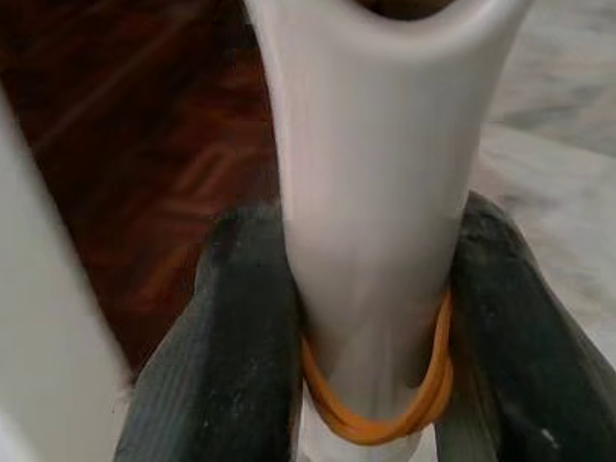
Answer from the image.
Question: Is the separation between the surface at (431,294) and the camera under 3.6 cm? (yes/no)
Answer: No.

Question: distance camera the surface at (311,213)
[centimetres] Roughly is fine.
Answer: Around 7 cm.

Question: Can you tell how far the surface at (377,348) is from the camera? [centimetres] Roughly is fine.
Answer: Estimated at 8 cm.

Question: How much more distant from the viewpoint is the surface at (12,388) than the surface at (279,268)? [centimetres] Roughly is fine.
Answer: About 54 cm further away.

Question: Report the depth value at the surface at (330,338). [centimetres] Roughly is fine.
Answer: Around 8 cm.

Question: Need depth of the surface at (308,228) from the camera. [centimetres] Roughly is fine.
Answer: Looks like 7 cm.

